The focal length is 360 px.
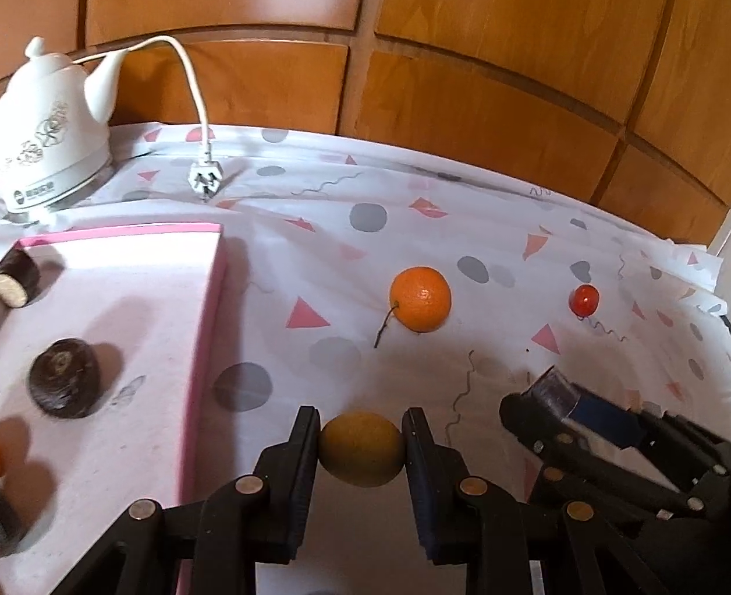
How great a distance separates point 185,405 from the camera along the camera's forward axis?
12.5 cm

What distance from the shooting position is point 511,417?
6.26 inches

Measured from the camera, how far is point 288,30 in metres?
0.323

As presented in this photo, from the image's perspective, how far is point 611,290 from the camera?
0.334 metres

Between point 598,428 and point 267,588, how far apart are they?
0.575ft

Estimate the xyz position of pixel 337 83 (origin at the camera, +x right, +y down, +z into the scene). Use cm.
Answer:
(-3.1, -25.6, 37.1)

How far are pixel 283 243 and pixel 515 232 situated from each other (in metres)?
0.215

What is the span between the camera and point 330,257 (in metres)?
0.262

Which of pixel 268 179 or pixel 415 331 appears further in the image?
pixel 268 179

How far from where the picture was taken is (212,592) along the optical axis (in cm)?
4.1

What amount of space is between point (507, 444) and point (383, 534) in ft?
0.293

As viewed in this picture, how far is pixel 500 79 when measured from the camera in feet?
1.184

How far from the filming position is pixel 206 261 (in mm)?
226

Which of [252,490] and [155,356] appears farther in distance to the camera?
[155,356]

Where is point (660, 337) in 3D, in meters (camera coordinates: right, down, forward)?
(0.338, 0.038, 0.304)

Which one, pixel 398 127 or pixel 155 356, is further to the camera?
pixel 398 127

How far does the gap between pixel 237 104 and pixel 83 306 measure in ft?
1.034

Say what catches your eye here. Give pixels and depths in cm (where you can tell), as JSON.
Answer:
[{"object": "thin stem", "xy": [385, 324], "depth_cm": 23.0}, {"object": "pink-rimmed white tray", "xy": [208, 324]}, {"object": "small round yellow-brown fruit", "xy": [361, 457], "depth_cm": 10.1}, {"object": "patterned white tablecloth", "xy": [403, 219], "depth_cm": 30.3}, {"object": "white ceramic kettle", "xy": [45, 144]}, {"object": "dark round fruit", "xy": [64, 378], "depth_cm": 12.3}]
